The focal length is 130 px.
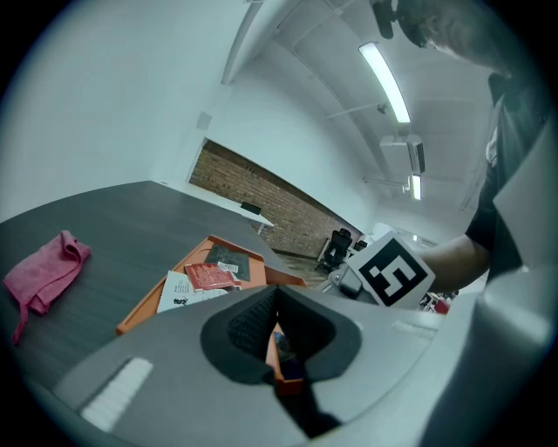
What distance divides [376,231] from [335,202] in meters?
2.626

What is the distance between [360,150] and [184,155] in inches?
128.55

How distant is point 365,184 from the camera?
3.079m

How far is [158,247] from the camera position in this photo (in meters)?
0.244

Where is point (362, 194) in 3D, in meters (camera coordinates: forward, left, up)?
(3.123, -2.329, 0.713)

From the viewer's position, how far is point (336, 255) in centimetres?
235.8

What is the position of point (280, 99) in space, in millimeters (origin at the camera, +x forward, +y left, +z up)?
(1538, -74, 1805)

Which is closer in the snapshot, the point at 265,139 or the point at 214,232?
the point at 214,232

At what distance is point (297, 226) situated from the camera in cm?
258.3

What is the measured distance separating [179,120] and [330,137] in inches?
94.32

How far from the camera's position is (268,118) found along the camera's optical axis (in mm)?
1586

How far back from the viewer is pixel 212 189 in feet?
5.500

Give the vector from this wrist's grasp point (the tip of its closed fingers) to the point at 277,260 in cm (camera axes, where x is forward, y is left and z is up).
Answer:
(41.4, -0.1, -10.9)

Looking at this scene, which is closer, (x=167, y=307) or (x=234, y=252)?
(x=167, y=307)

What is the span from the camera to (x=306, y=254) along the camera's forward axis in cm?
298.9

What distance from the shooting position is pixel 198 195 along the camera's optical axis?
3.240 feet

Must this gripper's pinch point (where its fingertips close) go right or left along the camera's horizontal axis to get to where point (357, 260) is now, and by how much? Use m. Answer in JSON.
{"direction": "right", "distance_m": 0.084}

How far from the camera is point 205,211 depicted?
0.694 meters

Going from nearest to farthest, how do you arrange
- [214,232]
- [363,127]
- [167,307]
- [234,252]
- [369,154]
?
1. [167,307]
2. [234,252]
3. [214,232]
4. [363,127]
5. [369,154]

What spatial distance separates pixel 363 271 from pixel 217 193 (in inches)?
74.49

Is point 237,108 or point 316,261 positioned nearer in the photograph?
point 237,108

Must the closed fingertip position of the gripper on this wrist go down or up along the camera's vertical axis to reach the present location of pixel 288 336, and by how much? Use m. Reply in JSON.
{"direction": "down", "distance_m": 0.036}

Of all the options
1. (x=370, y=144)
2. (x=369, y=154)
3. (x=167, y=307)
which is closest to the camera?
(x=167, y=307)

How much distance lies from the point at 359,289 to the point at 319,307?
93 millimetres

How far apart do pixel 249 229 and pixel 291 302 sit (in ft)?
2.361

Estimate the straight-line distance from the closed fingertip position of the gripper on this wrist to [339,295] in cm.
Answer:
9.6

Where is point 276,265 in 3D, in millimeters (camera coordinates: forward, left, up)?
(469, -5, -166)
